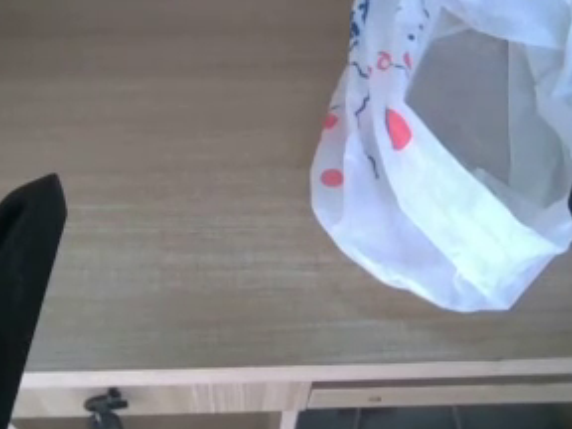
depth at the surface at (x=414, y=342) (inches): 17
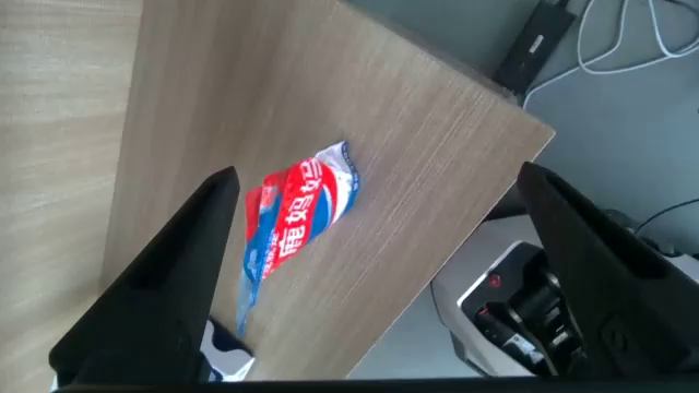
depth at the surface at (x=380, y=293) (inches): 16
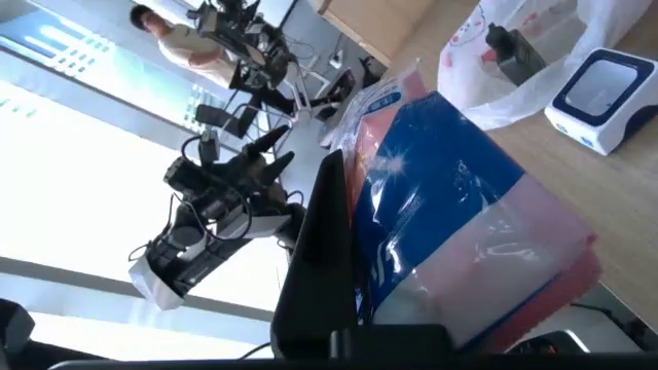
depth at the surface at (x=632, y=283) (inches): 15
